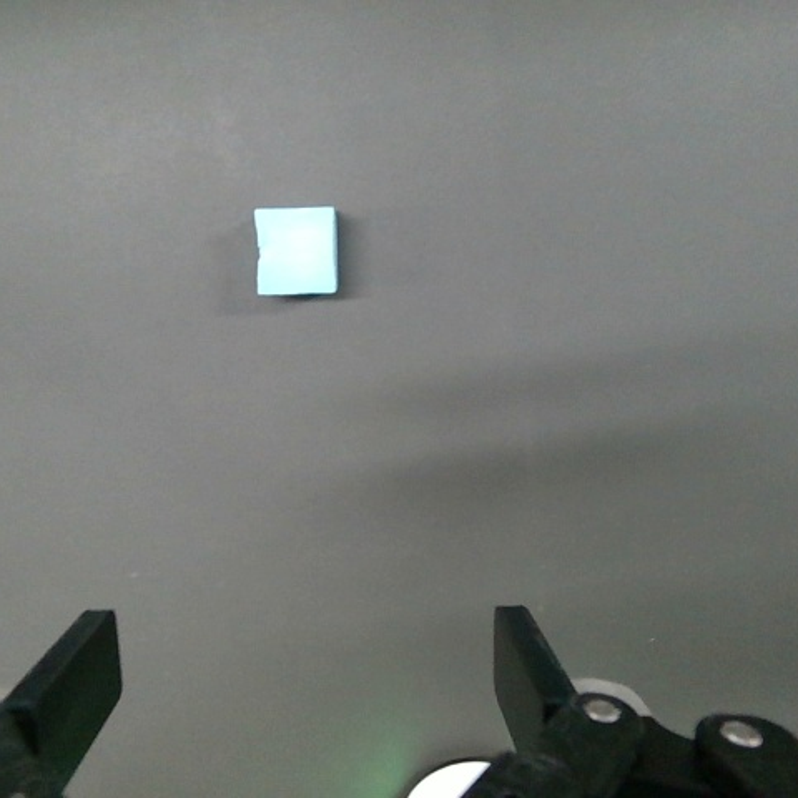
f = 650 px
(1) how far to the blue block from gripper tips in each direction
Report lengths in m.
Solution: The move is 0.031 m left, 0.160 m up and 0.330 m forward.
